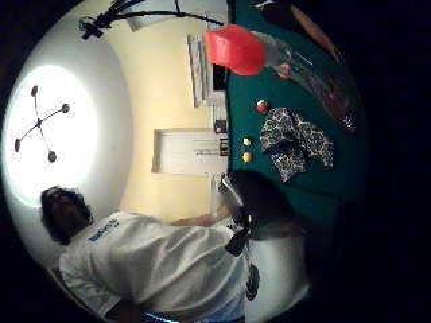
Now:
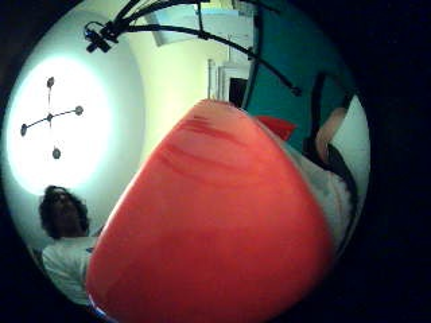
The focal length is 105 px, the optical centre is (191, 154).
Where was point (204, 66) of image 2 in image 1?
[183, 43]
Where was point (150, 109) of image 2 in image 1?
[134, 95]
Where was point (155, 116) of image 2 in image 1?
[140, 100]
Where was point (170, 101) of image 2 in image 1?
[153, 83]
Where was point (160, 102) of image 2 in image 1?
[143, 86]
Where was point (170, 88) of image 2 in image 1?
[151, 69]
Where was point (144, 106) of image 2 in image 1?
[128, 93]
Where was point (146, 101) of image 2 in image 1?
[128, 87]
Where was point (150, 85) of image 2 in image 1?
[130, 71]
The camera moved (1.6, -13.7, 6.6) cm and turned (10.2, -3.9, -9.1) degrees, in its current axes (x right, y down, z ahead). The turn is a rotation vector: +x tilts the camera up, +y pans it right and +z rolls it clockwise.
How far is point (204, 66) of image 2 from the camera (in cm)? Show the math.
Match in image 1: (183, 43)
Lens distortion: too large to triangulate
Depth by eye ≈ 218.9 cm
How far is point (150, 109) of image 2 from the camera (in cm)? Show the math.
Match in image 1: (134, 95)
Lens distortion: too large to triangulate
Depth by eye ≈ 313.6 cm
